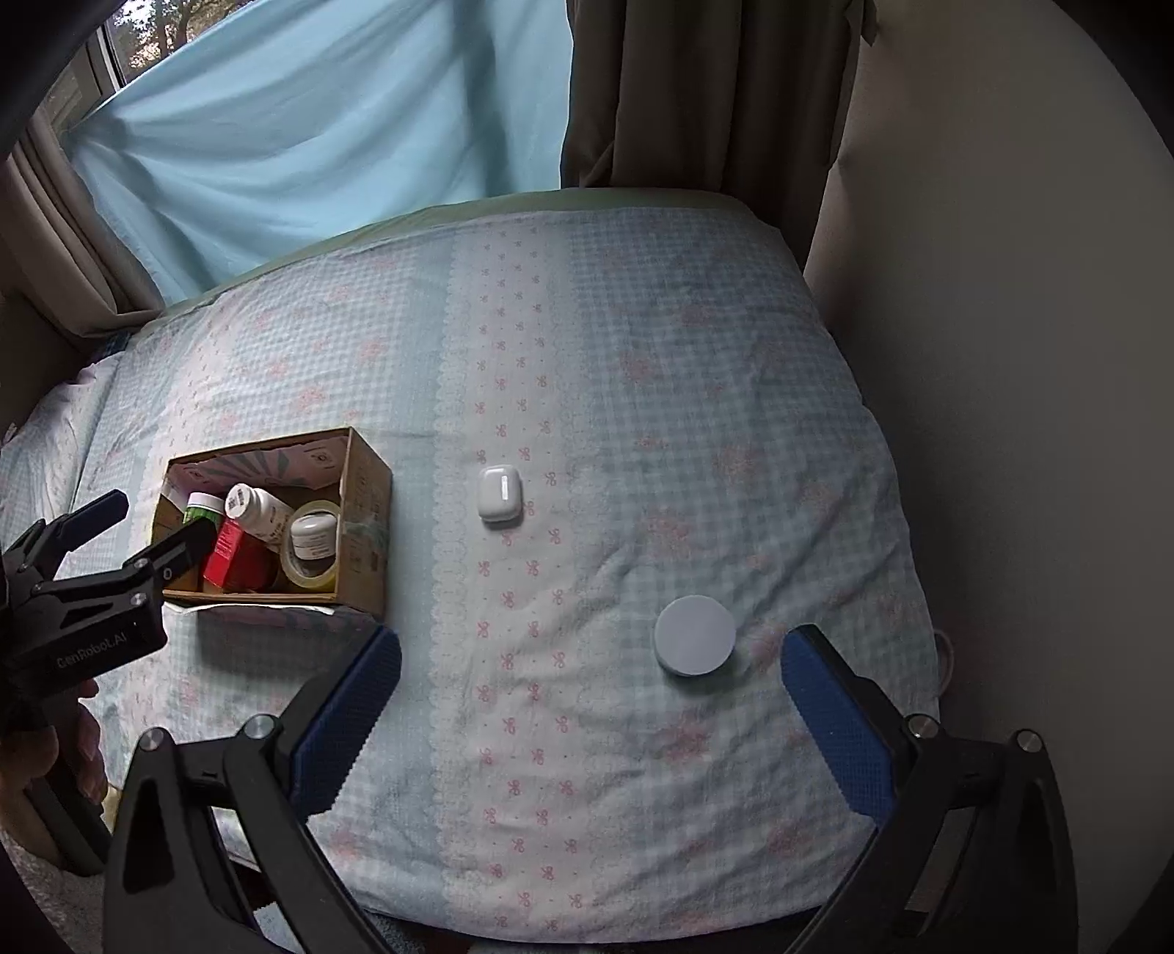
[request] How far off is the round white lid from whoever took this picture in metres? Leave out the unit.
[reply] 0.358
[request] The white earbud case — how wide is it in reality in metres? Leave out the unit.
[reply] 0.045
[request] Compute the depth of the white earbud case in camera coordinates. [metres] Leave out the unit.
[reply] 0.441
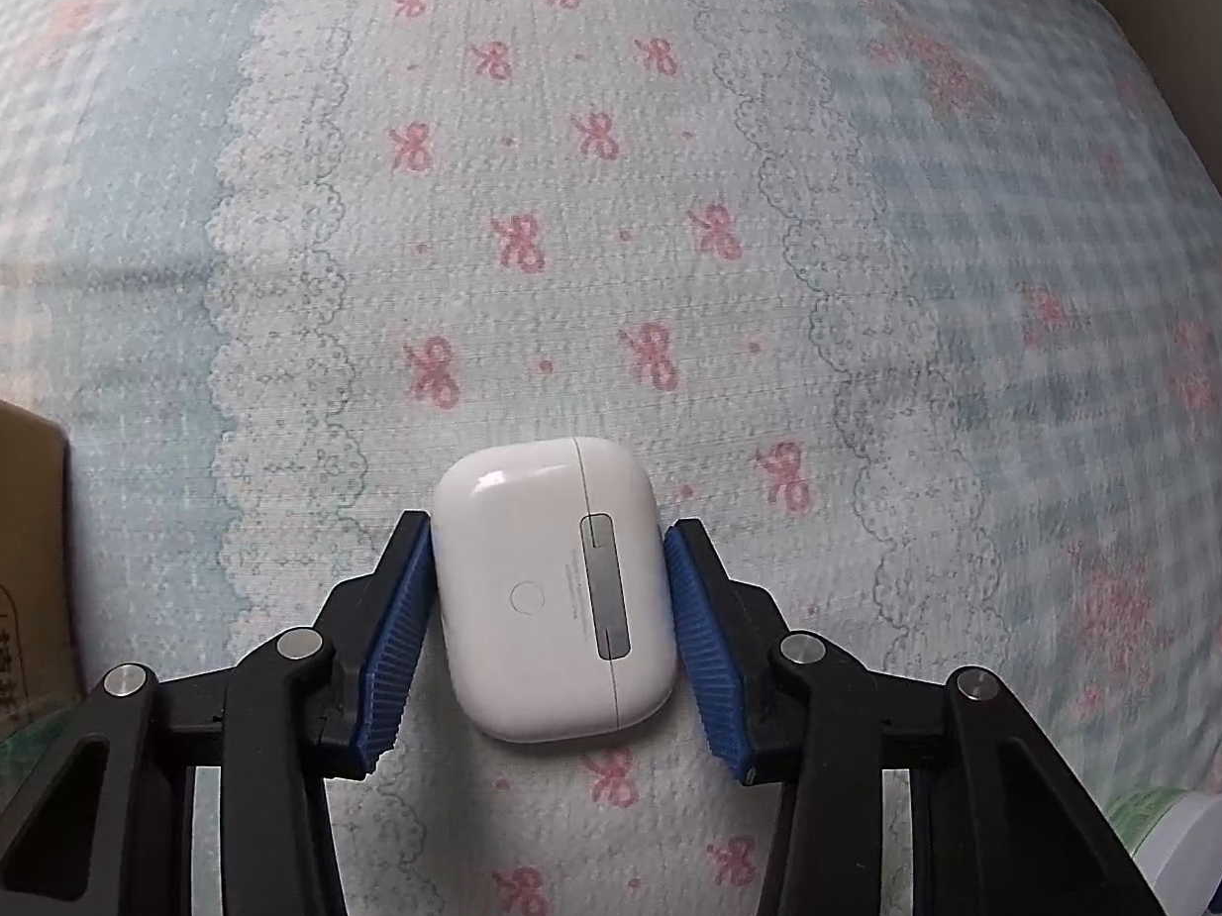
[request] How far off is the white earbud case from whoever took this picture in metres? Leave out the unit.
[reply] 0.101
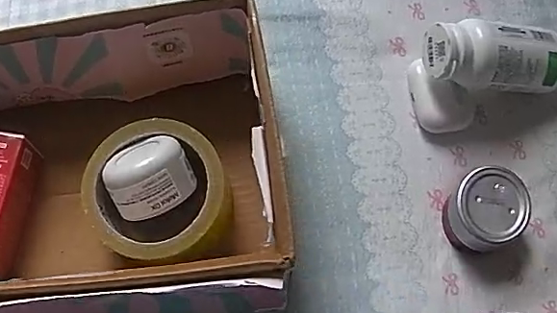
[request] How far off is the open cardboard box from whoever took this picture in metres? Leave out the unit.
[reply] 0.313
